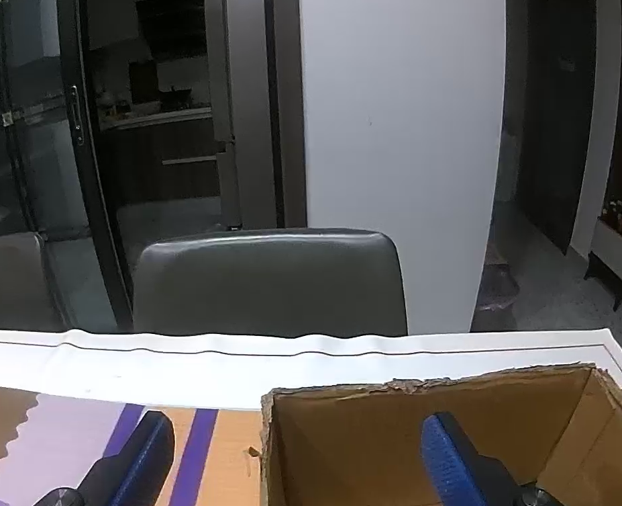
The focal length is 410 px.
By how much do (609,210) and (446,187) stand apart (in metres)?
1.450

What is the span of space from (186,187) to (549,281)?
2723 mm

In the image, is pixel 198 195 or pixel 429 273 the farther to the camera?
pixel 198 195

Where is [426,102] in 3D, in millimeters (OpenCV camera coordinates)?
(334, -445, 1119)

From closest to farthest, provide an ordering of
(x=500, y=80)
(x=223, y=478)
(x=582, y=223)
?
(x=223, y=478) → (x=500, y=80) → (x=582, y=223)

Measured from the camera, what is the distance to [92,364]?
1.572 feet

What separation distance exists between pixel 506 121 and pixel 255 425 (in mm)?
3416

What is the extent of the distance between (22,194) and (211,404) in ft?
4.737

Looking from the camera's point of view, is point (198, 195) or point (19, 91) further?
point (198, 195)

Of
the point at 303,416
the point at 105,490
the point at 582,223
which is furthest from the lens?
the point at 582,223

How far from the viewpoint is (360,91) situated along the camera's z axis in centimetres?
111.1

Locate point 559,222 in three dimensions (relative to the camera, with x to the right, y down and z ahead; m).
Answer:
(1.746, -0.271, 2.541)

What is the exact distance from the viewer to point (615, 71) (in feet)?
5.598

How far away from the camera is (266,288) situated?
21.94 inches

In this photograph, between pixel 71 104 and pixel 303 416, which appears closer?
pixel 303 416

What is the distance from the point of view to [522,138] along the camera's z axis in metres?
3.048

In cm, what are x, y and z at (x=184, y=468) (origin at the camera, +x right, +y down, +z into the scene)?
(-12.0, 20.1, 33.8)

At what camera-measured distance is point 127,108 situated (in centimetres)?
326.1

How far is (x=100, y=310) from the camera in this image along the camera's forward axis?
162.0 cm

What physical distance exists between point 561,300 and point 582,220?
68.0 cm

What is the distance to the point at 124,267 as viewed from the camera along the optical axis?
4.998ft

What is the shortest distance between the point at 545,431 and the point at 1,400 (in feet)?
2.011

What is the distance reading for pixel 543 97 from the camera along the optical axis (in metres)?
2.651
